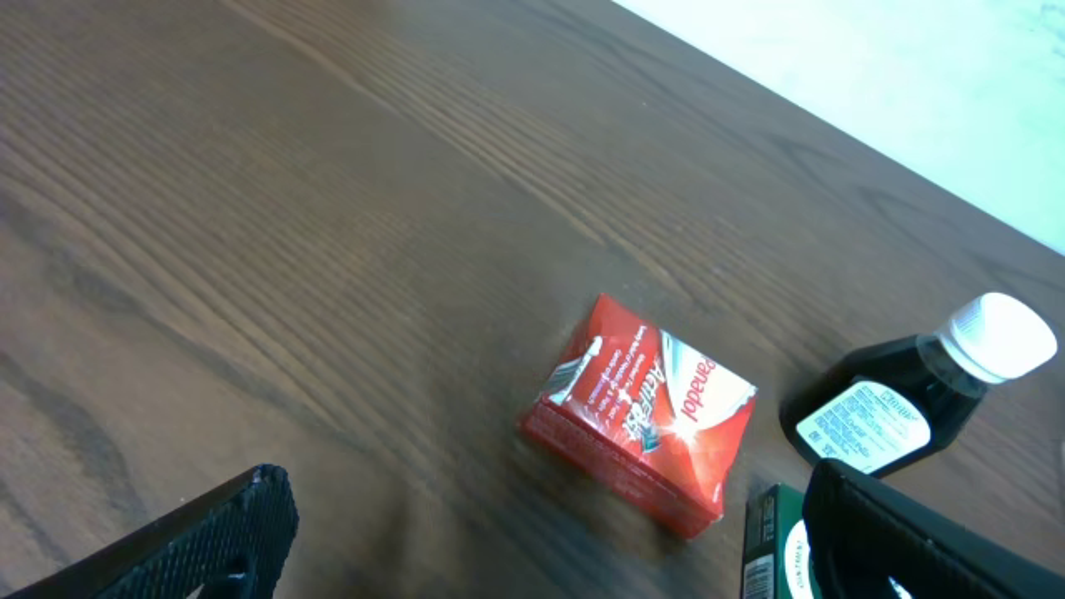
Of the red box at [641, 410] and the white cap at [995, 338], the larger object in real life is the red box.
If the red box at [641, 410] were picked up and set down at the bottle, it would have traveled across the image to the right.
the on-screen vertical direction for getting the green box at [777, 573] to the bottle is up
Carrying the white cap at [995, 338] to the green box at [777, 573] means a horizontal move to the left in the frame.
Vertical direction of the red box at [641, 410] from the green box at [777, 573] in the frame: up
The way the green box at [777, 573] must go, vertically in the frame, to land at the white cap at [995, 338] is up.
